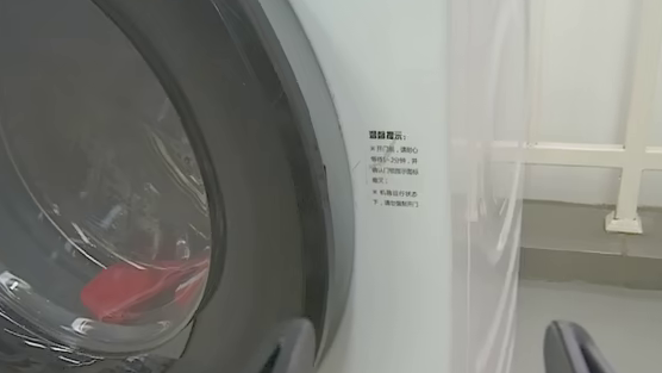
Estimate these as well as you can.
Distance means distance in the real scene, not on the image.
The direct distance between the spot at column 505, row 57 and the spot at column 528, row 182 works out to 78.5 cm.
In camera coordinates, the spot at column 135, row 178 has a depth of 51.2 cm.
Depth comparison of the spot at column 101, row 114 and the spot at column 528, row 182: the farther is the spot at column 528, row 182.
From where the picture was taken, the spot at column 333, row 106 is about 33.7 cm away.
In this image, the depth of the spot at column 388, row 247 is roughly 35.5 cm.
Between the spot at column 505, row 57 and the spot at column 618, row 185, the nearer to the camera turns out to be the spot at column 505, row 57.
